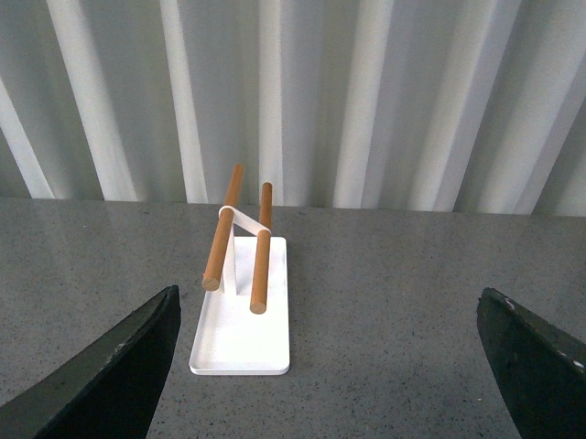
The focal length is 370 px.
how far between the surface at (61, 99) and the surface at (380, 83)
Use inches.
21.3 in.
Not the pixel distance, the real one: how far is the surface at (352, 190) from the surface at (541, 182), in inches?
14.2 in.
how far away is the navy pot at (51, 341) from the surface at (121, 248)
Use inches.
Can't see any navy pot.
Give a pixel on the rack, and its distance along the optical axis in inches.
(240, 302), 18.8 in
